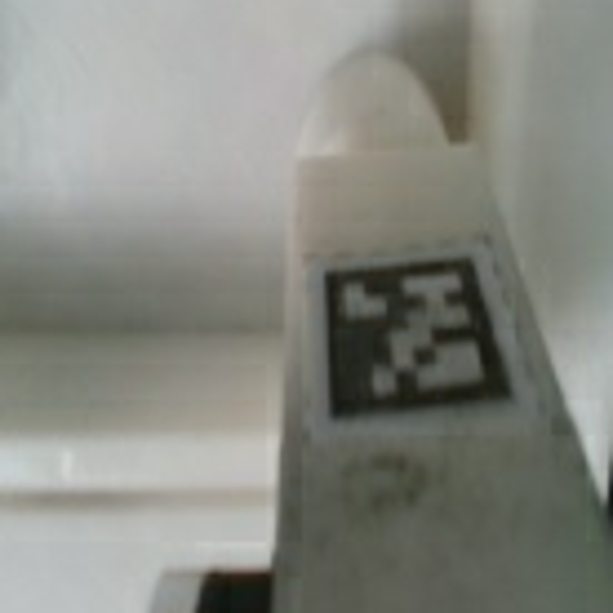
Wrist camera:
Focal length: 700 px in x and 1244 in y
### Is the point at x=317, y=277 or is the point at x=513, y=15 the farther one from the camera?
point at x=513, y=15

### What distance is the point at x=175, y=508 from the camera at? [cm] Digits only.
13.7

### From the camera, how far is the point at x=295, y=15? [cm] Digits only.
13.9

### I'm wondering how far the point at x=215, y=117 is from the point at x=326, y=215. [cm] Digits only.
5.6

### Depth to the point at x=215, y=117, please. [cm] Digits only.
14.4

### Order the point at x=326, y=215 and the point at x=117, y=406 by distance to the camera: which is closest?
point at x=326, y=215

